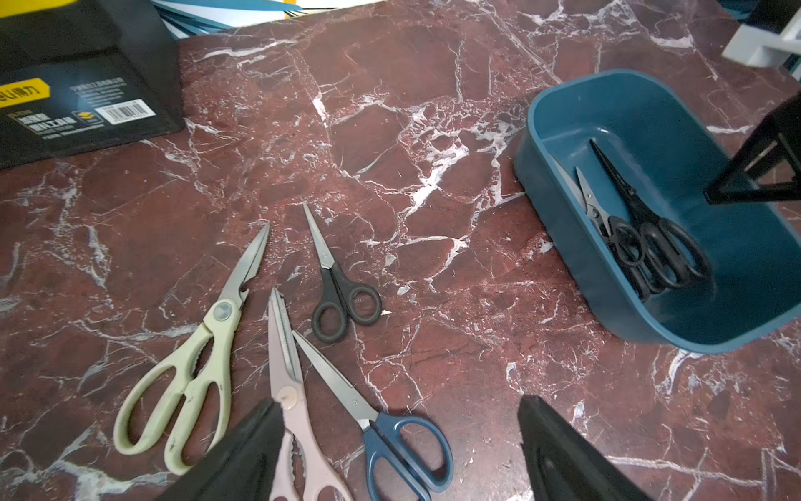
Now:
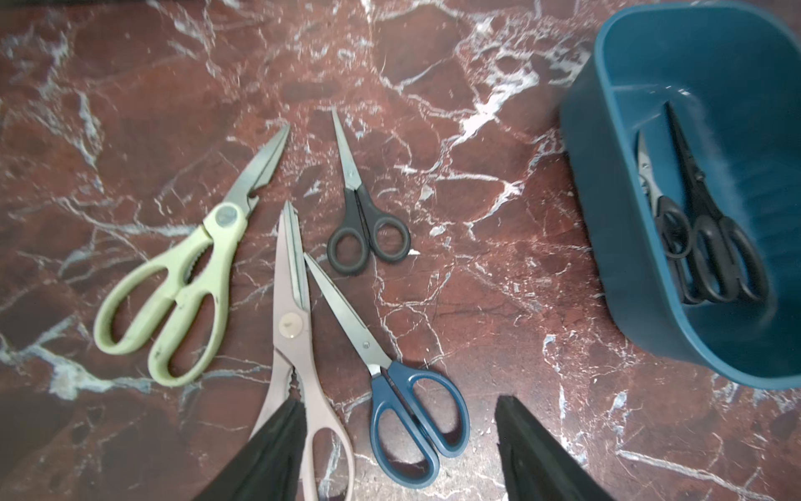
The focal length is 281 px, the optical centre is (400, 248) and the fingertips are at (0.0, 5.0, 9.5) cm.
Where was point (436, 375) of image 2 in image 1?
[418, 418]
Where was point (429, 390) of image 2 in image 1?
[415, 433]
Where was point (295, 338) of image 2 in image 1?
[293, 408]
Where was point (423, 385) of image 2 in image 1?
[409, 430]
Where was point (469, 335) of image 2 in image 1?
[442, 376]
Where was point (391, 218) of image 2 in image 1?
[363, 287]
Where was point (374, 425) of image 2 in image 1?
[370, 474]
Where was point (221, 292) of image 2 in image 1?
[223, 378]
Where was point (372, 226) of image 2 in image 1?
[348, 297]
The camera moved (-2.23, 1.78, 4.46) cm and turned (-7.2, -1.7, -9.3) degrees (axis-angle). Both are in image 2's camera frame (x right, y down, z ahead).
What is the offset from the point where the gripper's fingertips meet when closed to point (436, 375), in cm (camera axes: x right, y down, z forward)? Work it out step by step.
Match in image 1: (418, 418)
Lens distortion: small
With the camera's turn undone = (418, 418) rotated by (7.2, 1.7, 9.3) degrees = (402, 374)
Disparity in x = 402 - 436 = -34 px
Pixels from centre = 402 - 400 = 2 px
Depth = (focal length × move right - pixels from centre × move ahead) / disparity = (281 × (-2.23) - 2 × 4.46) / (-34) = (-626.63 - 8.92) / (-34) = -635.55 / (-34) = 18.7 cm
Right of the camera ≈ 2.4 cm
Down from the camera ≈ 7.9 cm
From the fingertips = (right, down, depth) - fingertips = (2.4, 7.9, 18.7) - (0.0, 5.0, 9.5) = (2.4, 2.9, 9.2) cm
Between the fingers? no
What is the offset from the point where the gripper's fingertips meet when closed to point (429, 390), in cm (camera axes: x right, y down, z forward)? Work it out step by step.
Match in image 1: (415, 433)
Lens distortion: small
With the camera's turn undone = (415, 433) rotated by (7.2, 1.7, 9.3) degrees = (397, 387)
Disparity in x = 397 - 429 = -32 px
Pixels from centre = 397 - 400 = -3 px
Depth = (focal length × move right - pixels from centre × move ahead) / disparity = (281 × (-2.23) - (-3) × 4.46) / (-32) = (-626.63 - (-13.38)) / (-32) = -613.25 / (-32) = 19.2 cm
Right of the camera ≈ 2.0 cm
Down from the camera ≈ 9.1 cm
From the fingertips = (right, down, depth) - fingertips = (2.0, 9.1, 19.2) - (0.0, 5.0, 9.5) = (2.0, 4.1, 9.7) cm
Between the fingers? no
